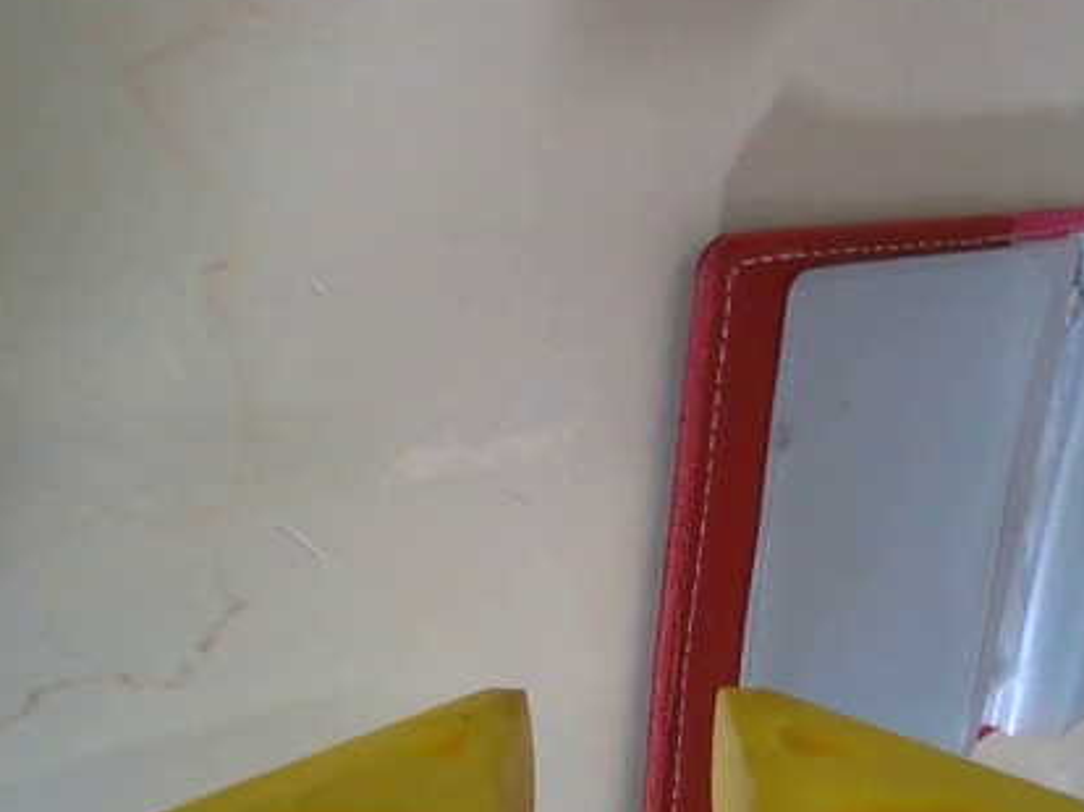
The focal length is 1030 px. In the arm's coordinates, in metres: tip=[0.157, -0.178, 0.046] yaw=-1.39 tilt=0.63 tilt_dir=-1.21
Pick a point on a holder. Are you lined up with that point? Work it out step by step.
Holder: pixel (920, 493)
Going straight down, the gripper lands at: (456, 583)
Error right in the picture ~ 0.071 m
Error up in the picture ~ -0.007 m (as if seen from straight overhead; perspective puts the point's pixel above the landing spot)
Picture right, in the arm's axes = (cos(yaw), sin(yaw)) = (cos(-1.39), sin(-1.39)) = (0.180, -0.984)
Picture up, in the arm's axes = (-sin(yaw), cos(yaw)) = (0.984, 0.180)
Move = error right * picture right + error up * picture up = 0.071 * (0.180, -0.984) + (-0.007) * (0.984, 0.180) = (0.006, -0.071) m
New position = tip + move = (0.157, -0.178) + (0.006, -0.071) = (0.163, -0.249) m
Length of the move = sqrt(0.006**2 + (-0.071)**2) = 0.071 m
Lined up (within 0.02 m)? 0.071 >= 0.02, so no
